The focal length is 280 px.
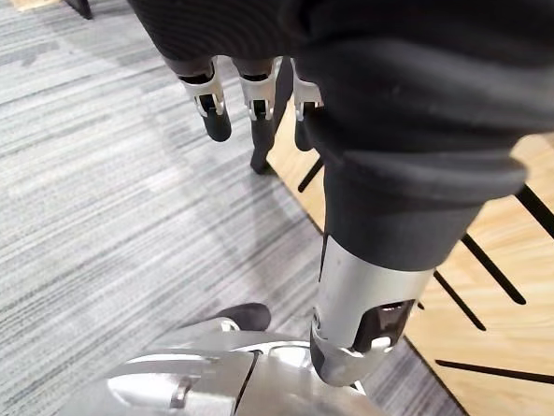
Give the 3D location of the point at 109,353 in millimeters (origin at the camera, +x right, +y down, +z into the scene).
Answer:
(-283, 249, 492)

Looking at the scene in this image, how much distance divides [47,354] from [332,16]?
0.63 metres

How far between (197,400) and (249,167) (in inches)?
22.80

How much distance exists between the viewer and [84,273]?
53.4 cm

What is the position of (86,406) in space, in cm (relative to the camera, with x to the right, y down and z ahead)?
(-14.5, 15.1, 21.9)

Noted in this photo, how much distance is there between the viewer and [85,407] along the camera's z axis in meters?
0.22

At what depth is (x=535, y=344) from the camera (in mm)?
329

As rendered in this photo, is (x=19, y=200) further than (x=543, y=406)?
Yes

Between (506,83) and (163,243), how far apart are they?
2.011 ft

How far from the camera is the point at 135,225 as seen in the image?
0.59 m

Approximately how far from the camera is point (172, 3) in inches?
2.87

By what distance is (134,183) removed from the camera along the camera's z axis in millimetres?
629

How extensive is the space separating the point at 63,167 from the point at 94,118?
0.447 feet

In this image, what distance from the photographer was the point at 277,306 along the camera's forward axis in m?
0.58

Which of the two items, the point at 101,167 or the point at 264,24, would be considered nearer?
the point at 264,24

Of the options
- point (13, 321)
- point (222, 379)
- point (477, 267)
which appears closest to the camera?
point (222, 379)

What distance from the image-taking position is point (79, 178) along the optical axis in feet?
1.99

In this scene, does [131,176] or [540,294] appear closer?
[540,294]

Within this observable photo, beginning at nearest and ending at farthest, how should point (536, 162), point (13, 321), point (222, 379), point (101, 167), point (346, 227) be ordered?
point (346, 227), point (222, 379), point (536, 162), point (13, 321), point (101, 167)

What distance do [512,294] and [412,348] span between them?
347 millimetres

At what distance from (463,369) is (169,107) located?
823 millimetres

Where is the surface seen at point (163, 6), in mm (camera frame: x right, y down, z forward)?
(-28, -51, 75)

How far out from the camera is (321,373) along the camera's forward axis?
110 millimetres
